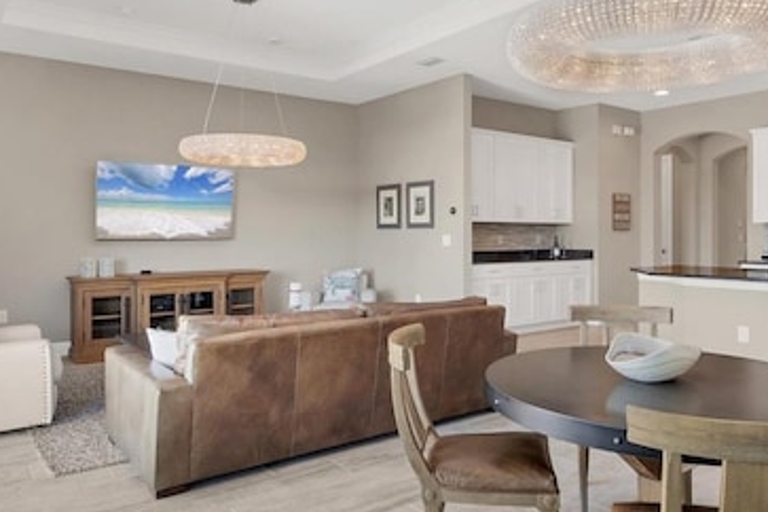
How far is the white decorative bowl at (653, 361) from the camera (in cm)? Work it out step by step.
Edge pixels: (608, 346), (694, 366)
Physical size: about 29.0 cm
Size in the image = sqrt((694 - 608)^2 + (366 - 346)^2) = 88 px
Focal length: about 630 px
Depth = focal length * physical size / size in the image = 630 * 29.0 / 88 = 207.6 cm
